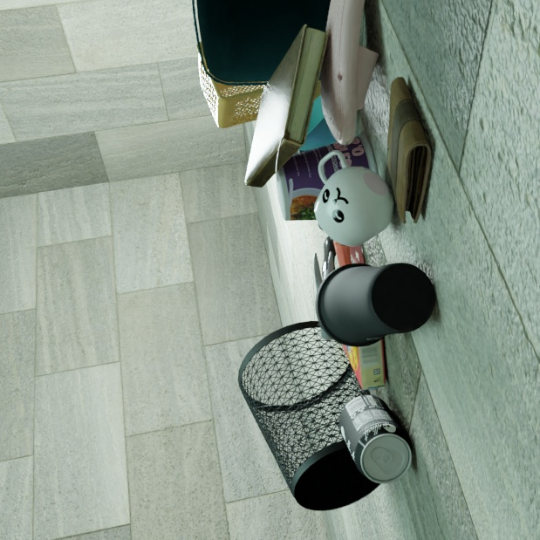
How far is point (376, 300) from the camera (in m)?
0.88
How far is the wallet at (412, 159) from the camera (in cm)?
82.0
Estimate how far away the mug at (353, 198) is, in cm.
96.1
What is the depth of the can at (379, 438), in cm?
113.5
